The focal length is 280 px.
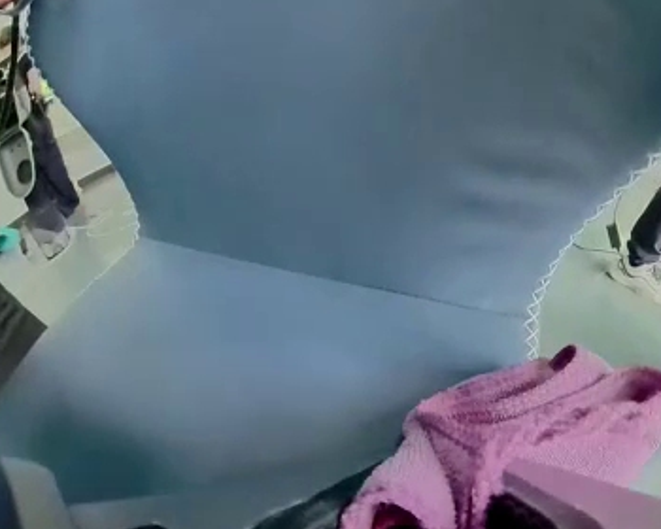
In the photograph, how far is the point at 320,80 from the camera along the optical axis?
145 mm

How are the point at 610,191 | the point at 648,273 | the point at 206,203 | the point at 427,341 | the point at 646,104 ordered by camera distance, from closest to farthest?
1. the point at 646,104
2. the point at 610,191
3. the point at 427,341
4. the point at 206,203
5. the point at 648,273

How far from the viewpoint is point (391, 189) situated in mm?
157

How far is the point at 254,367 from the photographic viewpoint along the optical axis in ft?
0.541

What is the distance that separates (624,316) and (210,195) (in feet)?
3.785

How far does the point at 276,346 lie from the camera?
17.3 cm

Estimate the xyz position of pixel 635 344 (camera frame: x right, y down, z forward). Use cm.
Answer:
(91.6, 22.3, 51.3)

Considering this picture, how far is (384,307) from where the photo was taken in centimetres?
18.2

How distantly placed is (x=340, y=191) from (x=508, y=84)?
10.6 cm

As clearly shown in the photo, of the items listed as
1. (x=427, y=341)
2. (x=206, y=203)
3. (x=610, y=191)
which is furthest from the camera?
(x=206, y=203)

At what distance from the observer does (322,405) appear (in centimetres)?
14.0

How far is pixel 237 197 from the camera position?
0.212m

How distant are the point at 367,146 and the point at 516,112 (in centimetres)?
7.7

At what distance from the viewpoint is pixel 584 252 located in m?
0.945

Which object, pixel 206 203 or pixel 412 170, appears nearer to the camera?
pixel 412 170

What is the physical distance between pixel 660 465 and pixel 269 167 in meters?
0.902

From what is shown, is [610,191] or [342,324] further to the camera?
[342,324]

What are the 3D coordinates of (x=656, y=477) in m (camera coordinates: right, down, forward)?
(0.673, 0.465, 0.232)

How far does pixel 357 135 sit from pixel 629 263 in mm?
1284

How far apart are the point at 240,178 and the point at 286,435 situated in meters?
0.160

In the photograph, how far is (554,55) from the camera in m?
0.083

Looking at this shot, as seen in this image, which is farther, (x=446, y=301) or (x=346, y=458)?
(x=446, y=301)

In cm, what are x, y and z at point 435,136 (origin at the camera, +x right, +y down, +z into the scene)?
(4.8, -6.5, 13.1)
